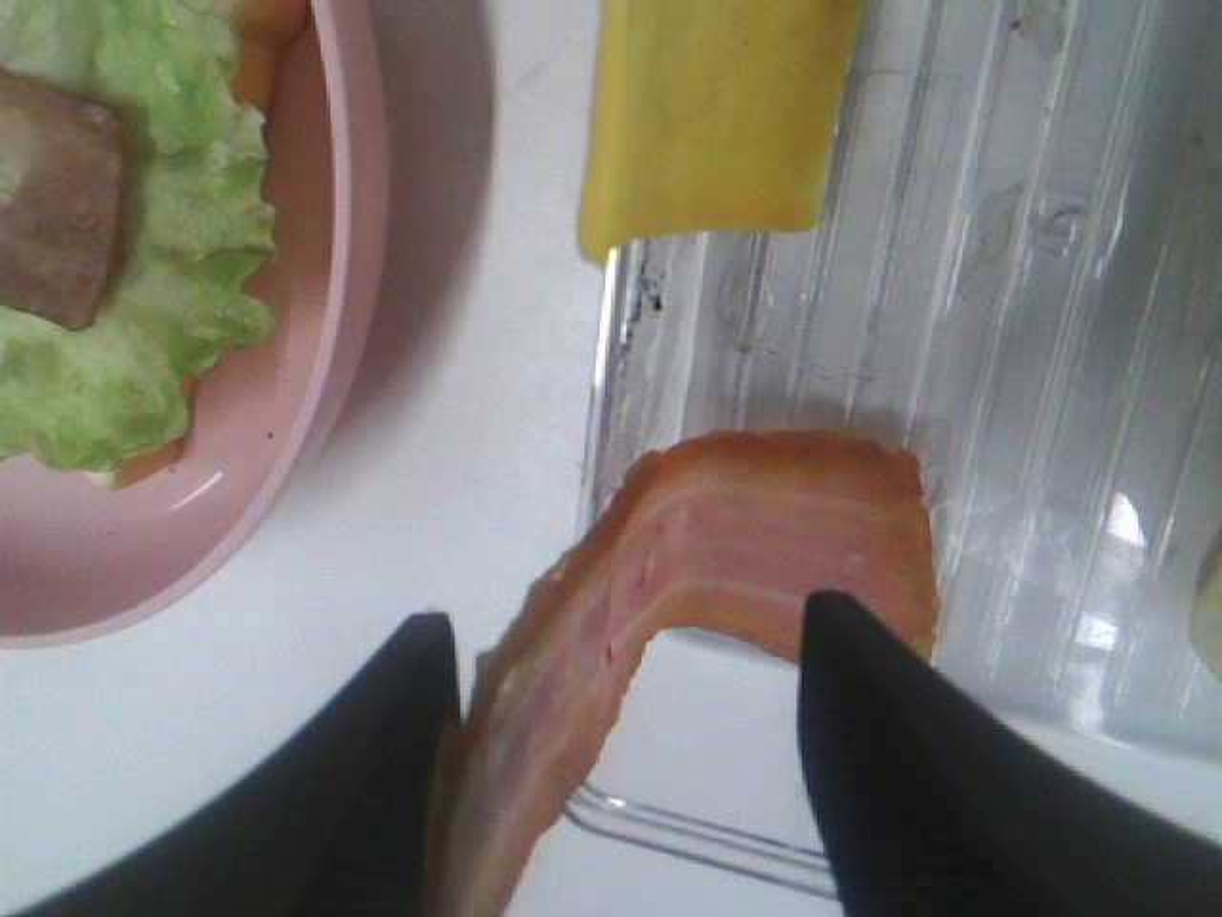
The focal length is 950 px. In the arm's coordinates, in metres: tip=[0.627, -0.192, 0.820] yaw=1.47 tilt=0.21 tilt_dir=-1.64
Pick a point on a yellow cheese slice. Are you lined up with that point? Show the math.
Yellow cheese slice: at (718, 117)
Where the gripper would land: (641, 579)
Offset right in the image ≈ 0.006 m
Offset up in the image ≈ 0.064 m
Image right, in the arm's axes = (cos(yaw), sin(yaw)) = (cos(1.47), sin(1.47)) = (0.101, 0.995)
Image up, in the arm's axes = (-sin(yaw), cos(yaw)) = (-0.995, 0.101)
Move = offset right × image right + offset up × image up = 0.006 × (0.101, 0.995) + 0.064 × (-0.995, 0.101) = (-0.063, 0.012) m
New position = tip + move = (0.627, -0.192) + (-0.063, 0.012) = (0.564, -0.180) m
Length of the move = √((-0.063)² + 0.012²) = 0.064 m
Lined up (within 0.02 m)? 0.064 ≥ 0.02, so no
